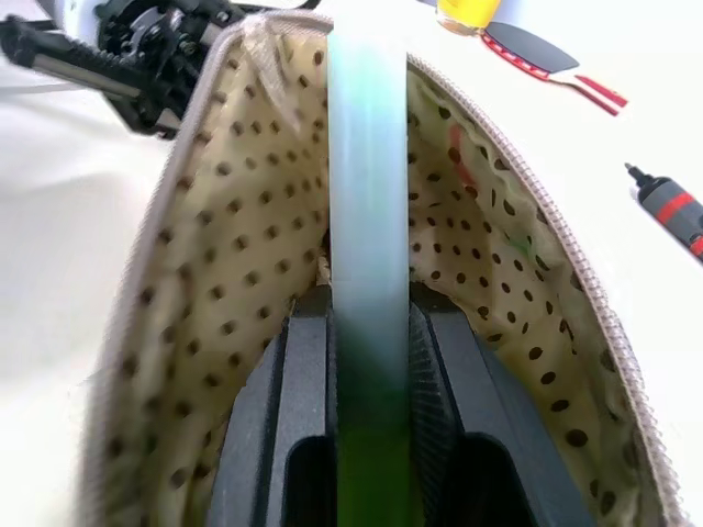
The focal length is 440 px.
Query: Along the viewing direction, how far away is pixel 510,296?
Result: 102 millimetres.
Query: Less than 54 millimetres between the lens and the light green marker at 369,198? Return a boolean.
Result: False
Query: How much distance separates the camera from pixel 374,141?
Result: 82 millimetres.
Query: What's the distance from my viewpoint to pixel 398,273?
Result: 84 millimetres.
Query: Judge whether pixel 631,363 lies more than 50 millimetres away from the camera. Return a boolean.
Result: True
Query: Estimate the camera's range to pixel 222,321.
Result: 96 millimetres.
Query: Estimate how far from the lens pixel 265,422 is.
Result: 61 millimetres.
